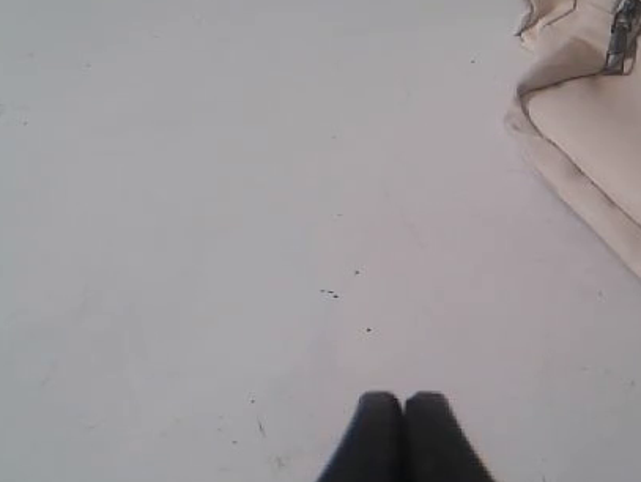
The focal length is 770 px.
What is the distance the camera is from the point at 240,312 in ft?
1.060

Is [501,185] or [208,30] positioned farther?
[208,30]

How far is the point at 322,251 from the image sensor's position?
0.345 metres

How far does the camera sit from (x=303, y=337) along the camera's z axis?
308 millimetres

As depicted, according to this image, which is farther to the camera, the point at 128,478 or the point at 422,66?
the point at 422,66

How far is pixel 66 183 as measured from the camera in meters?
0.410

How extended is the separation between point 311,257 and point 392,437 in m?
0.246

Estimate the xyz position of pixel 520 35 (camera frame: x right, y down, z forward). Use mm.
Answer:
(121, -125, 463)

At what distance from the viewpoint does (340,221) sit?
0.359 metres

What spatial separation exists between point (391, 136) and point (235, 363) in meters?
0.162

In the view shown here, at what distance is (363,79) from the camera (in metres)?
0.452

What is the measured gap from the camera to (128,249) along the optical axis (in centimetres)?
36.3

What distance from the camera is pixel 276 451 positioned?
0.888 ft

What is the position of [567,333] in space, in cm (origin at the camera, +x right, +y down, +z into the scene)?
(9.5, 3.6, 29.2)

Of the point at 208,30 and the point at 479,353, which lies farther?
the point at 208,30

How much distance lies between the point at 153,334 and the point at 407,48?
251 mm

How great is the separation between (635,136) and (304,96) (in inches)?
7.57

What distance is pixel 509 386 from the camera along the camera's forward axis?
0.910 feet

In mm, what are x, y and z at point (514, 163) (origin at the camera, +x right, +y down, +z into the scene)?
(96, -39, 377)

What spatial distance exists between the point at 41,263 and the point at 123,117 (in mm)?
123

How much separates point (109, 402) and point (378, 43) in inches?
11.26
